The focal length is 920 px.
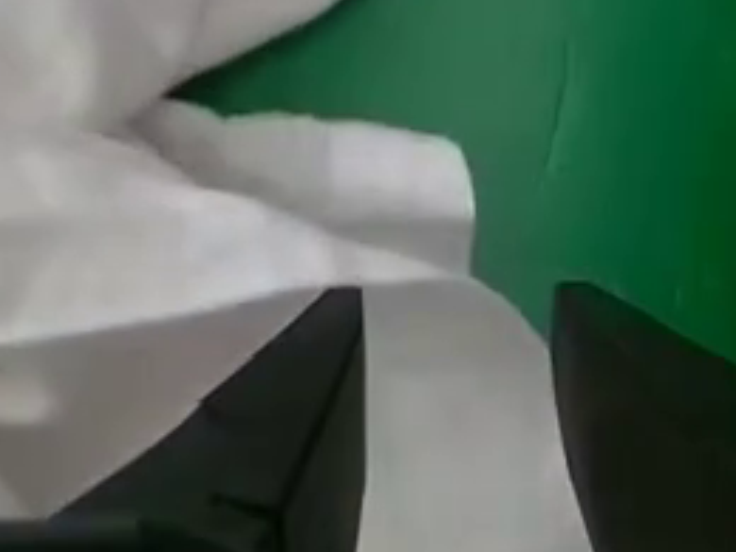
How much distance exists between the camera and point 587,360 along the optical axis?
0.091 m

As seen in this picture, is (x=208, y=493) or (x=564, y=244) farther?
(x=564, y=244)

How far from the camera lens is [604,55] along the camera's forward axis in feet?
0.600

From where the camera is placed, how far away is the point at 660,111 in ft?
0.602

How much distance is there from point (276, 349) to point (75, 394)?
0.070 metres

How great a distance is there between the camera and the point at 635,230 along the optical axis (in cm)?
18.3

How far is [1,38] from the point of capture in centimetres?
13.6

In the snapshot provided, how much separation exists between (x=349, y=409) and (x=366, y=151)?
8.3cm

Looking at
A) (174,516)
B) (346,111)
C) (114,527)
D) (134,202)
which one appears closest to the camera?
(114,527)

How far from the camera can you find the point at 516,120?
181mm

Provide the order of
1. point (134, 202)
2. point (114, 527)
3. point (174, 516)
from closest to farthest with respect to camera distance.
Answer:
point (114, 527)
point (174, 516)
point (134, 202)

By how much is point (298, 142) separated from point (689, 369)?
0.096 meters

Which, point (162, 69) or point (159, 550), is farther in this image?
point (162, 69)

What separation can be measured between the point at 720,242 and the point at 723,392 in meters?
0.114

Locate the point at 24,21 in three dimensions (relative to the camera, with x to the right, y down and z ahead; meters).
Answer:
(-0.053, -0.039, 0.137)

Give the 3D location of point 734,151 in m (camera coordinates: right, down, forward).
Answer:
(0.075, -0.026, 0.185)

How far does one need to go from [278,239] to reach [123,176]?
0.024 meters

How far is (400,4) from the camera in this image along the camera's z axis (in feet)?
0.589

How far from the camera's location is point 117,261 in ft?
0.429

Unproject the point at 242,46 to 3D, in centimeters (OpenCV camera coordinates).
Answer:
(-2.4, -4.3, 16.9)

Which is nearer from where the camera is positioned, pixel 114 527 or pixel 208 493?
pixel 114 527

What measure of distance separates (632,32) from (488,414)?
0.272 ft

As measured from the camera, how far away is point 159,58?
154 millimetres
